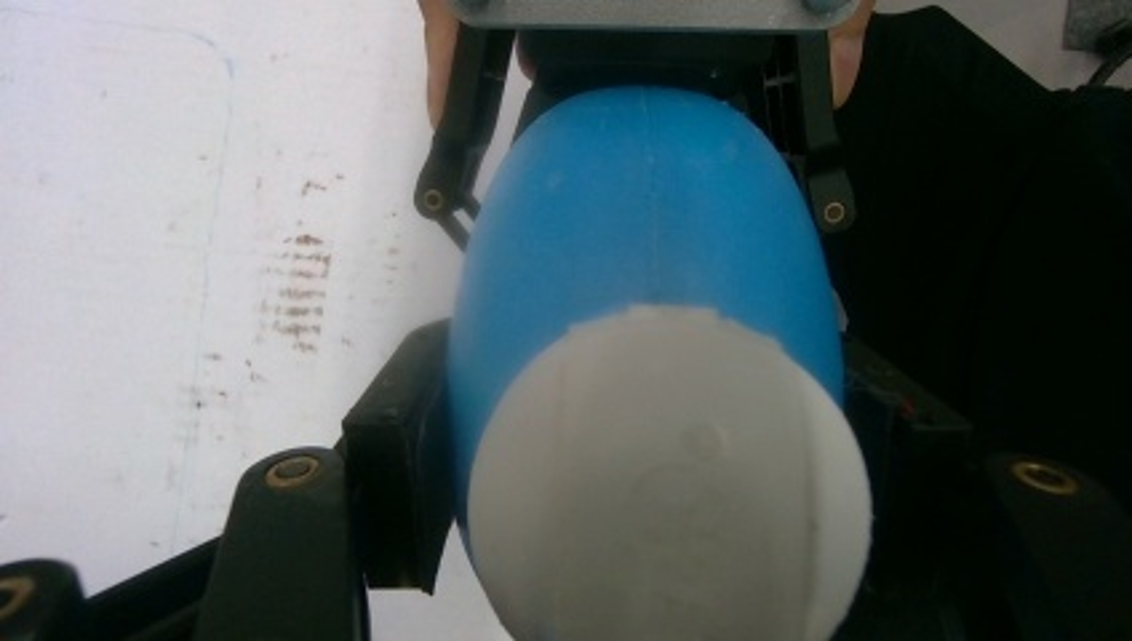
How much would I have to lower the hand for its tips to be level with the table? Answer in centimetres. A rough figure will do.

Roughly 25 cm

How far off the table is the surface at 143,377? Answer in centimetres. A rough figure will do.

Roughly 0 cm

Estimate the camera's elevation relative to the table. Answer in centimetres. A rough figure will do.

Roughly 36 cm

